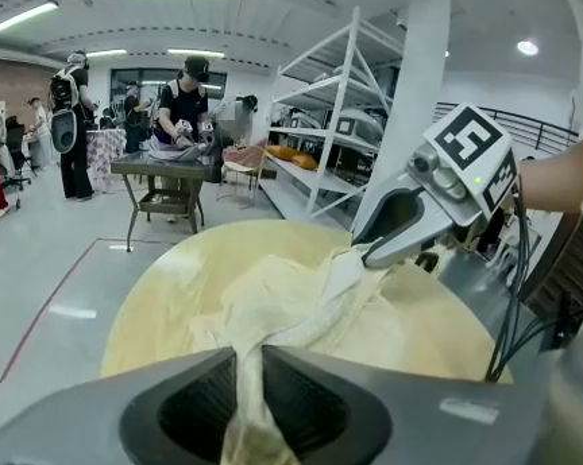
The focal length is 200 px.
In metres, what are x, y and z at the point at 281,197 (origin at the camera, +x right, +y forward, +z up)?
(-0.131, 2.807, 0.484)

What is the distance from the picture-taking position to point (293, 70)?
8.020 ft

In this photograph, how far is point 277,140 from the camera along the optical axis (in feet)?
18.541

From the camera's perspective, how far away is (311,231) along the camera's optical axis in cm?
47.4

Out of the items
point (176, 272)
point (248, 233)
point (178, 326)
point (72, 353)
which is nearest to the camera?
point (178, 326)

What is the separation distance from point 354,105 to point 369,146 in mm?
829

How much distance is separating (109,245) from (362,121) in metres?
2.219

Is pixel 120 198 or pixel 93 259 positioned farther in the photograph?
pixel 120 198

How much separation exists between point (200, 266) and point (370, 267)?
0.216m

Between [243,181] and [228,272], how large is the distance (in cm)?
377.3

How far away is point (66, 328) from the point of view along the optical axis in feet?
1.804

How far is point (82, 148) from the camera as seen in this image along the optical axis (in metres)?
1.451

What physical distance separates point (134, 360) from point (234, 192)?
122.20 inches

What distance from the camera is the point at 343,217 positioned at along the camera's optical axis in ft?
8.328

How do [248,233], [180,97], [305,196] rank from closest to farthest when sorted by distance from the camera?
1. [248,233]
2. [180,97]
3. [305,196]

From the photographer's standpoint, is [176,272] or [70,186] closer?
[176,272]

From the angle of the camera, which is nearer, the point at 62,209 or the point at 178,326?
the point at 178,326

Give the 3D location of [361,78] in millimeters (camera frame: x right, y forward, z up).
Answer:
(651, 1569, 1319)

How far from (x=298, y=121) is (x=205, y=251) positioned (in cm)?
262.5

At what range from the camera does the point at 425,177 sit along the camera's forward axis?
215mm

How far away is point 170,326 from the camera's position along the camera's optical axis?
16.3cm

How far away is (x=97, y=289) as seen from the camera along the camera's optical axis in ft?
2.685

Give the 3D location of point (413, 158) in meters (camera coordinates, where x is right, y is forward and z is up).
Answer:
(0.139, 0.217, 0.083)
